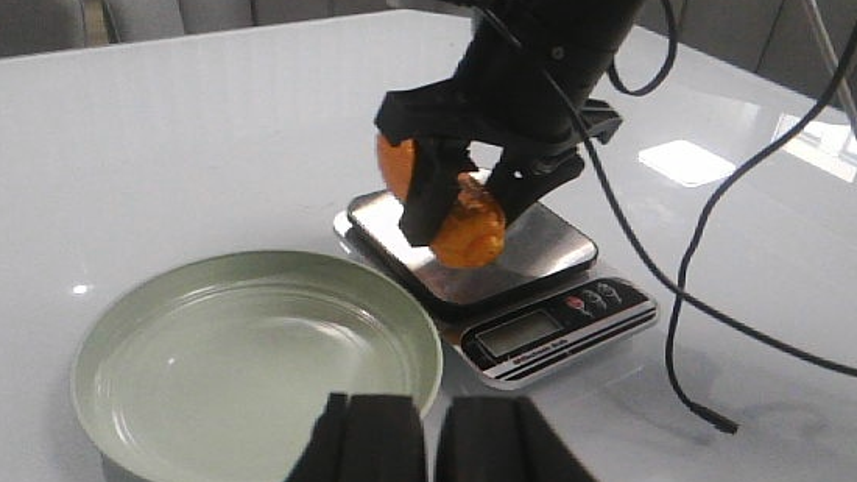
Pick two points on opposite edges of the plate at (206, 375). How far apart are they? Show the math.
Actual span ≈ 19.2 cm
Edge pixels: (97, 447), (398, 287)
Span in the image = √((398 − 97)² + (447 − 287)²) = 341 px
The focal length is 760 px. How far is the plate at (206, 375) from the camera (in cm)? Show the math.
Distance from the camera = focal length × actual span ÷ span in the image = 760 × 19.2 ÷ 341 = 42.8 cm
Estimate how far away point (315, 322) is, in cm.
48.0
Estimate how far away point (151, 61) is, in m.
0.812
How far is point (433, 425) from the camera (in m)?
0.428
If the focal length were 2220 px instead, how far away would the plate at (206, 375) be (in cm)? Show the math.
Distance from the camera = focal length × actual span ÷ span in the image = 2220 × 19.2 ÷ 341 = 125.0 cm
